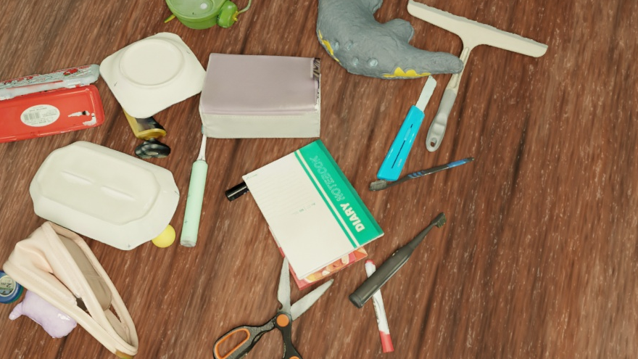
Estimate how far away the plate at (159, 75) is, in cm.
116.8
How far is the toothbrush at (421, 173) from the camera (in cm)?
109.8
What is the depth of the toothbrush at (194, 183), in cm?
113.0
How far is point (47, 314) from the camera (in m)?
1.059
